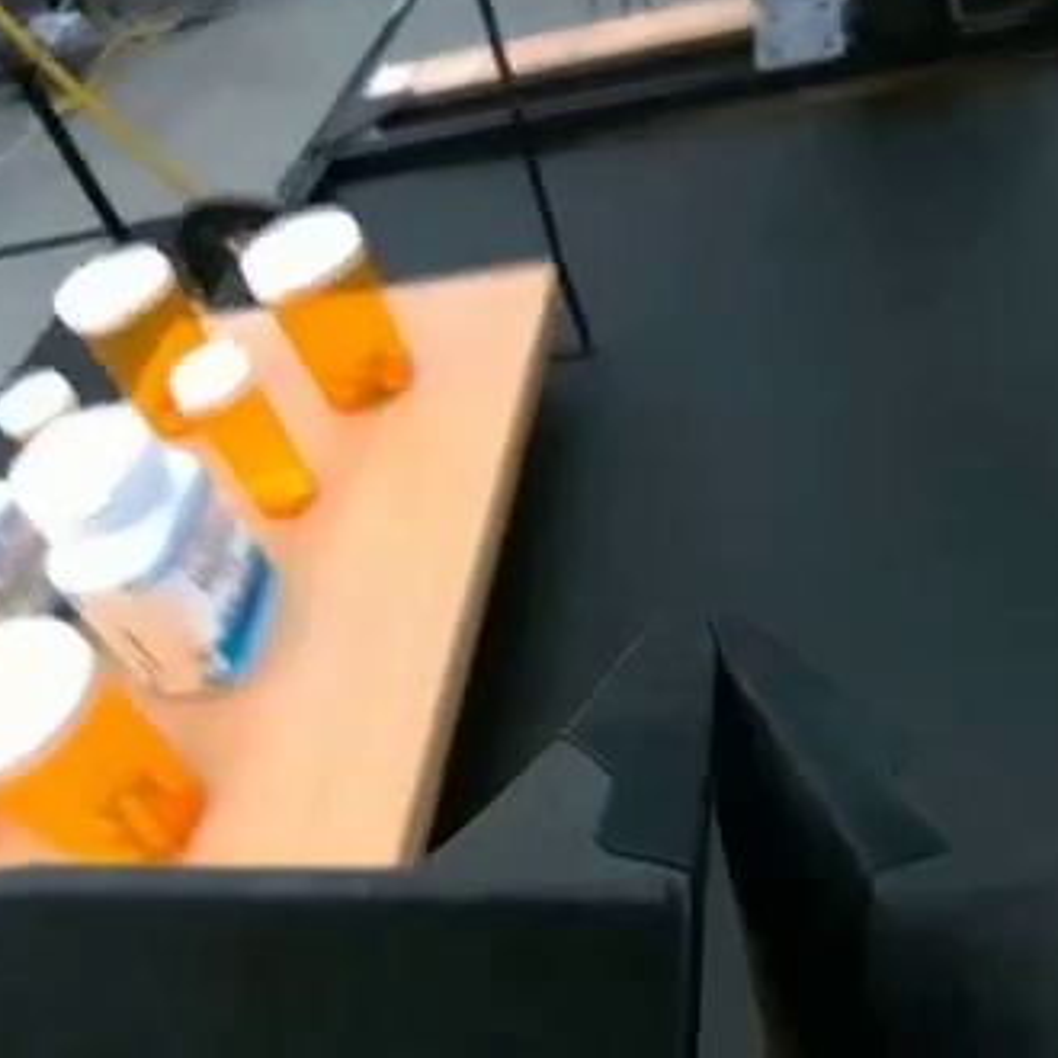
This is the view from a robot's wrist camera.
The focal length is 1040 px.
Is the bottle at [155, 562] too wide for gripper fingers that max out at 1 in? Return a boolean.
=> True
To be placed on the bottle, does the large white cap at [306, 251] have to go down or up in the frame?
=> Down
